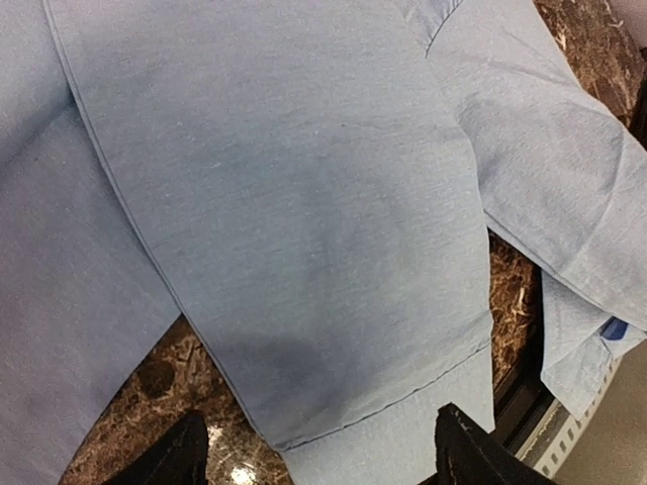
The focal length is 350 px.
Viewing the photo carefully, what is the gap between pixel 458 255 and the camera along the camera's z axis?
13.9cm

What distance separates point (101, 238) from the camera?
0.11 meters

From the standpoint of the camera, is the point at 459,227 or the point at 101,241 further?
the point at 459,227

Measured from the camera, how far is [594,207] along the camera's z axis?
135 mm

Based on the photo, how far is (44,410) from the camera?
9.6 centimetres

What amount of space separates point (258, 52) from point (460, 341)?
0.494ft

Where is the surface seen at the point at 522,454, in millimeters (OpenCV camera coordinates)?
(129, 131, 161)

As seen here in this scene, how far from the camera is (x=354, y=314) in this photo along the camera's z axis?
5.08 inches

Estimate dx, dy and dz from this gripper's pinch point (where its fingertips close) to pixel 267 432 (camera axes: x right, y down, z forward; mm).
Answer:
(-21, 19, 28)

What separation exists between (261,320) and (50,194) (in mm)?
92

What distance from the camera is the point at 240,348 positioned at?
0.12 metres

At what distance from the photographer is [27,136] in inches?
3.75

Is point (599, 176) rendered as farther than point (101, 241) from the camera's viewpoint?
Yes

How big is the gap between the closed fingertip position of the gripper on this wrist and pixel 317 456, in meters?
0.05

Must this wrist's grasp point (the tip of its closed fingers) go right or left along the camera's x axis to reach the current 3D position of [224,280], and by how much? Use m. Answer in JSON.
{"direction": "left", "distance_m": 0.034}

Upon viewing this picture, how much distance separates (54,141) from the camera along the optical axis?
0.327 feet

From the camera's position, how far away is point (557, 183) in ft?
0.46

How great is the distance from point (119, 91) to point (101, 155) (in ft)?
0.08

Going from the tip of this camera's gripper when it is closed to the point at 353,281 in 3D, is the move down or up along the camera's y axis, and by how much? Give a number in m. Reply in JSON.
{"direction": "up", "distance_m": 0.040}

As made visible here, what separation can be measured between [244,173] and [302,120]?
0.102 ft

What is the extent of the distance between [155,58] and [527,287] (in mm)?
209

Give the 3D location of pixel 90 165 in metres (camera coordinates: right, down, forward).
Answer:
(-0.081, -0.028, 0.105)

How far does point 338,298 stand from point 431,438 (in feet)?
0.28

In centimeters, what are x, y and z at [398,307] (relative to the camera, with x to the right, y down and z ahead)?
(3.3, 2.5, 13.3)

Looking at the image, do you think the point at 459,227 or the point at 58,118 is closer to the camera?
the point at 58,118
